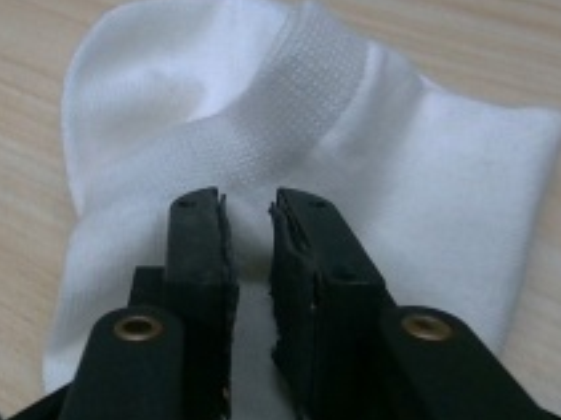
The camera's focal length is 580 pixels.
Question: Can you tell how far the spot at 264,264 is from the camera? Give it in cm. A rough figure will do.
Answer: Around 10 cm.

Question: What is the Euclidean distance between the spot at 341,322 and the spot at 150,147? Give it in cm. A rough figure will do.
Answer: Around 5 cm.

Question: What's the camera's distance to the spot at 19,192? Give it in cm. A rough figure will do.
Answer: Around 13 cm.

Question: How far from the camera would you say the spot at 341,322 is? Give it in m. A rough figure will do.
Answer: Around 0.07 m.

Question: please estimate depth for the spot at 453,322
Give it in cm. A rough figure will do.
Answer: Around 7 cm.

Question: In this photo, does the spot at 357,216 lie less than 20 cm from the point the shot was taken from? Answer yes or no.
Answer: Yes.

